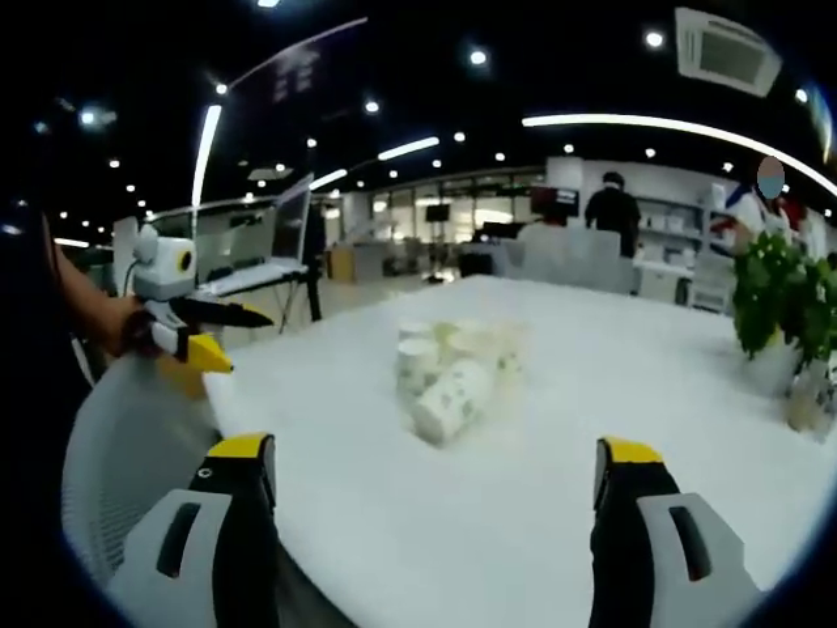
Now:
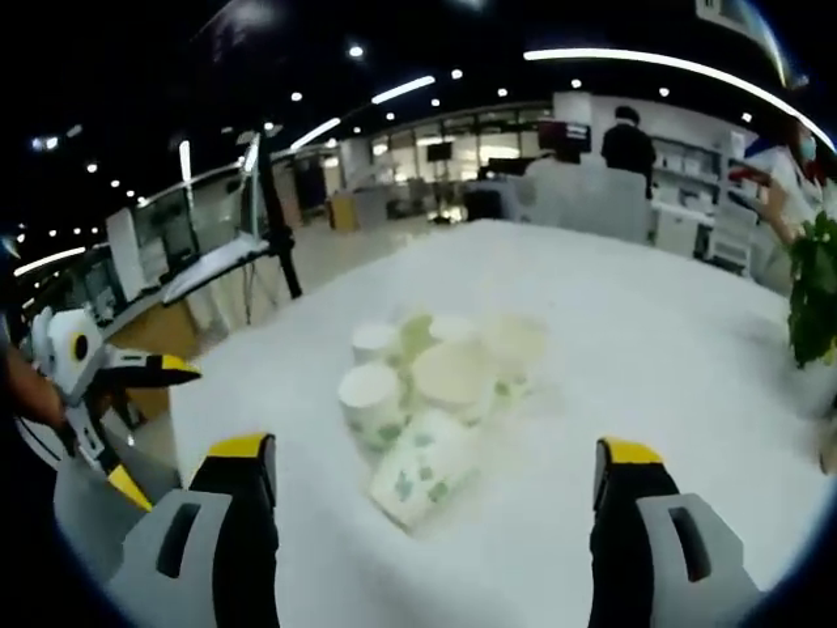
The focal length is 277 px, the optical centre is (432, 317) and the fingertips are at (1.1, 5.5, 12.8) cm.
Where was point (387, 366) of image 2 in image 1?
[427, 340]
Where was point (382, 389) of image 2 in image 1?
[427, 346]
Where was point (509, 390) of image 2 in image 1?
[506, 364]
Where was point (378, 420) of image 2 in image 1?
[423, 367]
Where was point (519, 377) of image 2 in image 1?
[512, 354]
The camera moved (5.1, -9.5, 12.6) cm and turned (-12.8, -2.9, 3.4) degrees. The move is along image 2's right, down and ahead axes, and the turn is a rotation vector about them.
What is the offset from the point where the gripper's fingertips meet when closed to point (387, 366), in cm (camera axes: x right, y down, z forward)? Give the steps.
Same point in image 1: (427, 340)
Lens distortion: small
Without the rotation = (427, 340) rotated by (12.8, 2.9, -3.4) degrees = (441, 278)
Disparity in y = 278 - 366 = -88 px
Pixels from centre = 278 - 317 = -39 px
Depth = (focal length * move down - pixels from centre * move ahead) / disparity = (277 * (-9.5) - (-39) * 12.6) / (-88) = (-2631.5 - (-491.4)) / (-88) = -2140.1 / (-88) = 24.3 cm
Right of the camera ≈ -4.0 cm
Down from the camera ≈ 4.5 cm
From the fingertips = (right, down, depth) - fingertips = (-4.0, 4.5, 24.3) - (1.1, 5.5, 12.8) = (-5.1, -1.0, 11.5) cm
Between the fingers? no
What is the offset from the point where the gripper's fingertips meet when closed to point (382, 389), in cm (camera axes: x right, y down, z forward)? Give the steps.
Same point in image 1: (427, 346)
Lens distortion: small
Without the rotation = (427, 346) rotated by (12.8, 2.9, -3.4) degrees = (441, 284)
Disparity in y = 284 - 389 = -105 px
Pixels from centre = 284 - 317 = -33 px
Depth = (focal length * move down - pixels from centre * move ahead) / disparity = (277 * (-9.5) - (-33) * 12.6) / (-105) = (-2631.5 - (-415.8)) / (-105) = -2215.7 / (-105) = 21.1 cm
Right of the camera ≈ -3.9 cm
Down from the camera ≈ 5.7 cm
From the fingertips = (right, down, depth) - fingertips = (-3.9, 5.7, 21.1) - (1.1, 5.5, 12.8) = (-5.0, 0.2, 8.3) cm
Between the fingers? no
